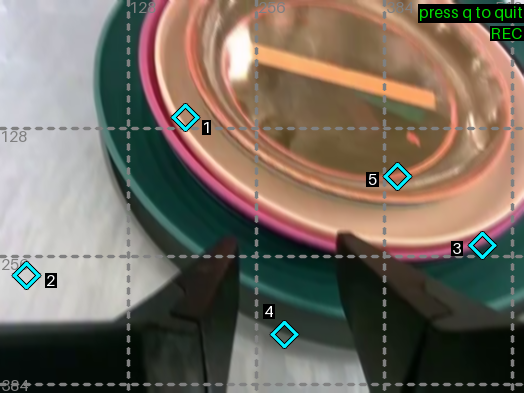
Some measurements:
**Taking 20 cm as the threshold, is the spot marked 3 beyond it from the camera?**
no

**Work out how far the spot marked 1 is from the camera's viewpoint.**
around 14.4 cm

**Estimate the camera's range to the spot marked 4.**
around 15.7 cm

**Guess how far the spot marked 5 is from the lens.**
around 16.3 cm

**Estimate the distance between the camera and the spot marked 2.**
around 15.3 cm

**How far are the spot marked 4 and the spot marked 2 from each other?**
around 11.9 cm

